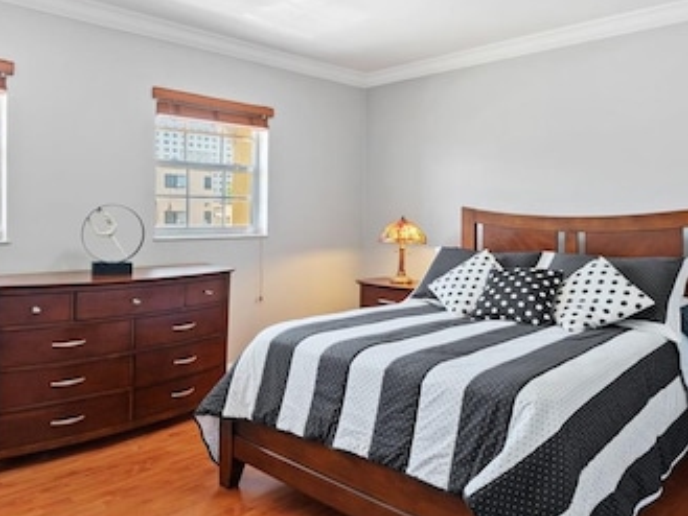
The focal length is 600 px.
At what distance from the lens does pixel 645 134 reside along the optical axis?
3740 millimetres

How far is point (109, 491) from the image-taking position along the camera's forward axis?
2.60 meters

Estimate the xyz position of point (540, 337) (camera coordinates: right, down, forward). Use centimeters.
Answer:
(82, 33, 267)

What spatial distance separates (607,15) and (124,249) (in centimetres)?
322

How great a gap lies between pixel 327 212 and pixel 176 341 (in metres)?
1.93

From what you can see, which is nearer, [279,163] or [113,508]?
[113,508]

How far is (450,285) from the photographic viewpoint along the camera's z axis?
11.1ft

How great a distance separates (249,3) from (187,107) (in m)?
0.85

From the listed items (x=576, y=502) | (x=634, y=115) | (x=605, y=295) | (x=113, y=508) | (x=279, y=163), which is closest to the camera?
(x=576, y=502)

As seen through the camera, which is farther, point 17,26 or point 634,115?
point 634,115

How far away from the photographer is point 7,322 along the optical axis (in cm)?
265

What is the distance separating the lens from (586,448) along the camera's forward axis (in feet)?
6.25

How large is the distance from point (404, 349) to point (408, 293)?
180 cm

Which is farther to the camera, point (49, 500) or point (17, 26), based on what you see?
point (17, 26)

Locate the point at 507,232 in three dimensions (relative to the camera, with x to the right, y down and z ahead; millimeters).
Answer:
(1060, -177, 4125)

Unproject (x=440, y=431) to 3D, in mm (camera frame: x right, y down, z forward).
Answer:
(293, 543, 1974)

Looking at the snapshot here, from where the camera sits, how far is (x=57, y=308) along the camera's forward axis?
280cm

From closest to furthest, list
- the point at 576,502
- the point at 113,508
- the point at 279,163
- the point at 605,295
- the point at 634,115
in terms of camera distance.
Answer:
the point at 576,502, the point at 113,508, the point at 605,295, the point at 634,115, the point at 279,163

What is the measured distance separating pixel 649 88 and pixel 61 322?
353cm

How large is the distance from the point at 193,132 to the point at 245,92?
0.50 metres

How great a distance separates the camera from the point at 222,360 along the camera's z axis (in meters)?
3.62

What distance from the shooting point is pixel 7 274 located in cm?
306

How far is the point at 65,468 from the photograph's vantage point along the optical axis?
2.80m
